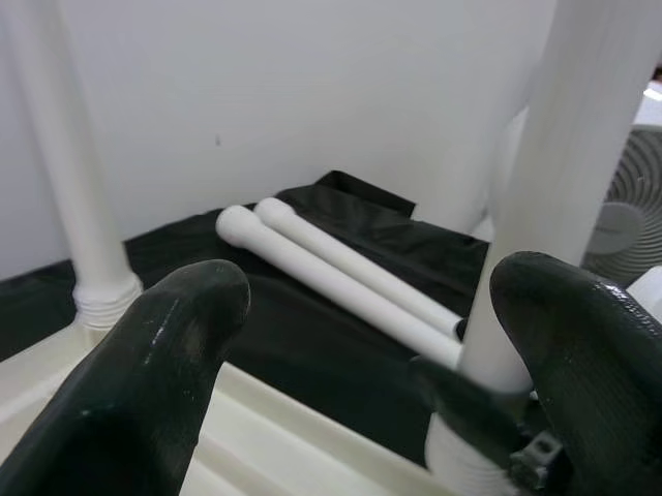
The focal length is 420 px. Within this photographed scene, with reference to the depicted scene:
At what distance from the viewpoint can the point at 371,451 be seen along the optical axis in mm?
254

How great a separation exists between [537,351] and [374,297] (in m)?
0.307

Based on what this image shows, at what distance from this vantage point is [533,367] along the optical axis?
3.28 inches

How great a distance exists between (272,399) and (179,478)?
0.218 metres

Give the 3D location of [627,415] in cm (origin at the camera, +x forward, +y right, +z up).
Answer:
(6.1, 4.3, -2.5)

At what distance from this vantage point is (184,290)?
2.95 inches

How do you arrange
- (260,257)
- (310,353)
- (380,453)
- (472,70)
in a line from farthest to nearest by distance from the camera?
(472,70) > (260,257) > (310,353) > (380,453)

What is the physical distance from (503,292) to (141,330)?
0.245 feet

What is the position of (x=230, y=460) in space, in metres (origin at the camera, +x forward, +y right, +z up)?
(0.243, -0.058, -0.124)

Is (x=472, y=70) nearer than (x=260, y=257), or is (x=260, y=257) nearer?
(x=260, y=257)

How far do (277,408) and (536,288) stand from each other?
0.221 metres

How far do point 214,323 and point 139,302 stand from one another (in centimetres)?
1.4

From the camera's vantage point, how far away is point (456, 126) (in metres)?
0.819

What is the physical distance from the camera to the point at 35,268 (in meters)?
0.365

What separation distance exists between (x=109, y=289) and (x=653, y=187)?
0.485 meters

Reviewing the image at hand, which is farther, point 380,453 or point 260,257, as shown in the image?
point 260,257

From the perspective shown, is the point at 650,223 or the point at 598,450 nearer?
the point at 598,450

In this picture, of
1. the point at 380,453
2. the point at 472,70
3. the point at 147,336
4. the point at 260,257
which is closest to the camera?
the point at 147,336

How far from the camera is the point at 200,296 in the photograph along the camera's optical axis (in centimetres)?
7.6

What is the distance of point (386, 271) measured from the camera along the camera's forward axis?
17.51 inches

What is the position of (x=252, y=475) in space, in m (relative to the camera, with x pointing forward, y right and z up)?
(0.236, -0.044, -0.129)

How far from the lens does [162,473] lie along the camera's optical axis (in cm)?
6.3

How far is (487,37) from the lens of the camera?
0.788 metres
